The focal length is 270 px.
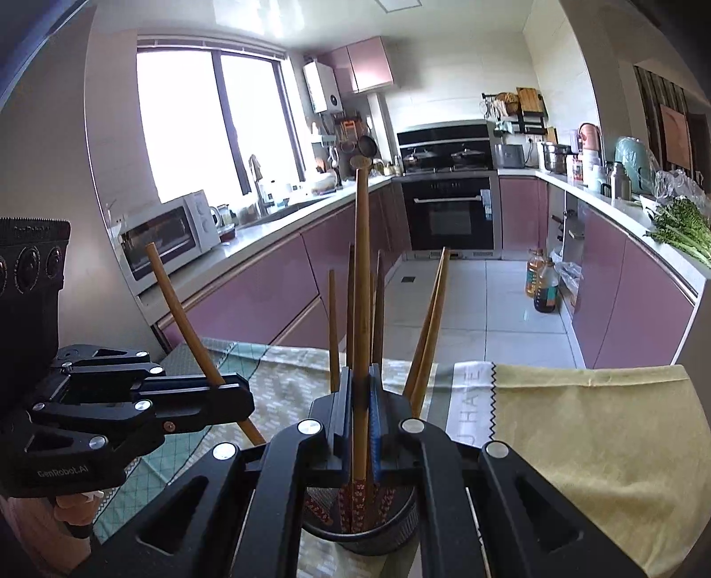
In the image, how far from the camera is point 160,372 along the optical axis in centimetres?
10.4

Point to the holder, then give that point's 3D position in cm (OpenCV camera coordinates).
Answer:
[382,531], at (1.4, 12.0, 10.9)

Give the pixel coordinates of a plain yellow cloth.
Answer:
(600,436)

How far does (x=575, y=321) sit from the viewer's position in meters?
1.092

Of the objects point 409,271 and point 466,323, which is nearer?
point 466,323

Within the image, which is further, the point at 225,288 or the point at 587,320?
the point at 587,320

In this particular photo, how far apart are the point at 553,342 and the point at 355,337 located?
5.068 ft

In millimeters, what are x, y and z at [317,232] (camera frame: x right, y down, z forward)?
(-189, -355, 1240)

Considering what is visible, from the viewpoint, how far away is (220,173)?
55.92 inches

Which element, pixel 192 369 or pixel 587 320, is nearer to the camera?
pixel 192 369

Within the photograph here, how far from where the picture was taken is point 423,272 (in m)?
2.213

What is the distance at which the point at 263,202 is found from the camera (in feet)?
4.908

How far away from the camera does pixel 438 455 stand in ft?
0.211

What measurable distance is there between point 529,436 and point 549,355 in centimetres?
125.3

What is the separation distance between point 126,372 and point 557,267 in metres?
1.766

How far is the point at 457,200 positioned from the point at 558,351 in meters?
1.419

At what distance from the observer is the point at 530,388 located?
0.252m

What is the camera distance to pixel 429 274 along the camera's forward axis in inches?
85.58

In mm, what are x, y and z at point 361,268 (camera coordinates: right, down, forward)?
(2, -18, 123)
